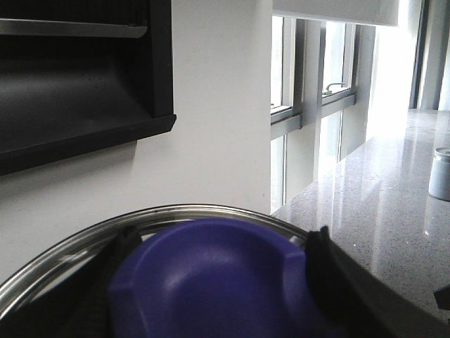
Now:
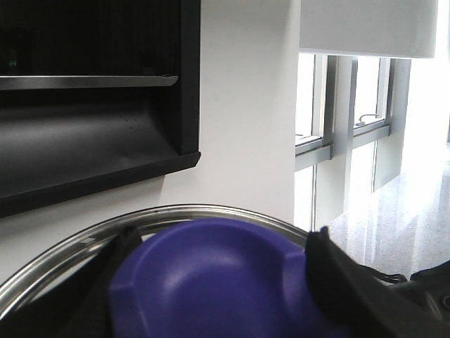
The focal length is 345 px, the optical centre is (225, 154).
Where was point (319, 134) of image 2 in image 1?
[289, 103]
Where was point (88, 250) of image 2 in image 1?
moved
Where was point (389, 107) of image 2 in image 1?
[354, 76]
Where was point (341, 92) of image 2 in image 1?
[310, 60]
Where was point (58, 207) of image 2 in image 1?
[16, 179]
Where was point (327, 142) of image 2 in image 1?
[297, 111]
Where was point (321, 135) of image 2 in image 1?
[291, 105]
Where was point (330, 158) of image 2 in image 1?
[299, 127]
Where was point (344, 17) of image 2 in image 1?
out of view
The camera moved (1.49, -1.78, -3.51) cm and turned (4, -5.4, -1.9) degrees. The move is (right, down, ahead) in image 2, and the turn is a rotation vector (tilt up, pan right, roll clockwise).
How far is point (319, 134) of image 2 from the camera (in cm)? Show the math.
Same point in image 1: (289, 103)
Lens distortion: small
Without the rotation = (289, 103) rotated by (-4, 5.4, 1.9) degrees = (324, 129)
Disparity in x = 324 - 319 = 5 px, too small to triangulate
Estimated depth ≈ 165.8 cm
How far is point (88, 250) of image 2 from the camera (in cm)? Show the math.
Same point in image 1: it moved, so can't triangulate
Estimated depth ≈ 16.7 cm
